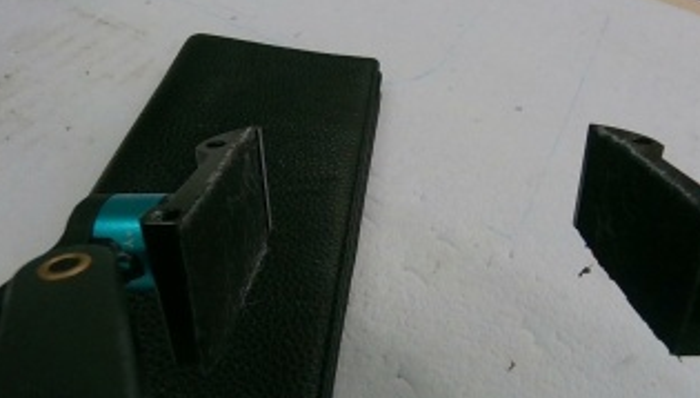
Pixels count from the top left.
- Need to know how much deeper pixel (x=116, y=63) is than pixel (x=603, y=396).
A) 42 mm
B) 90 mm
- B
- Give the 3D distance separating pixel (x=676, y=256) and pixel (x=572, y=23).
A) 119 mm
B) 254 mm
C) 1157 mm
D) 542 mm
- B
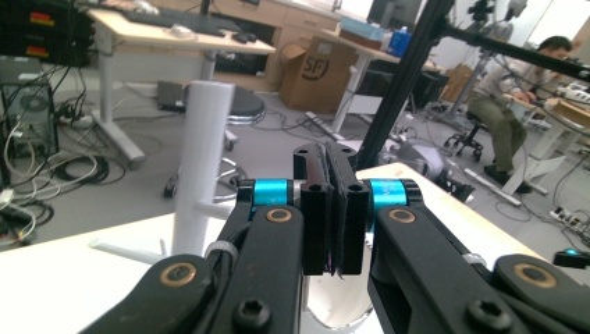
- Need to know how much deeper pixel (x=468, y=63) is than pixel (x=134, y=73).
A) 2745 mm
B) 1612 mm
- A
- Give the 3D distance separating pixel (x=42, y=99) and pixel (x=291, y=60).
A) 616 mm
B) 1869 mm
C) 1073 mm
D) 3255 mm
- B
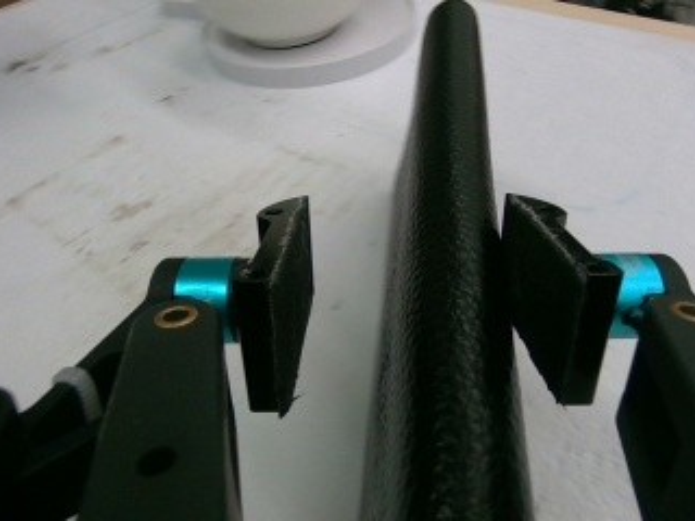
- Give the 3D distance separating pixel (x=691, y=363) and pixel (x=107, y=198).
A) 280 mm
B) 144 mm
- A
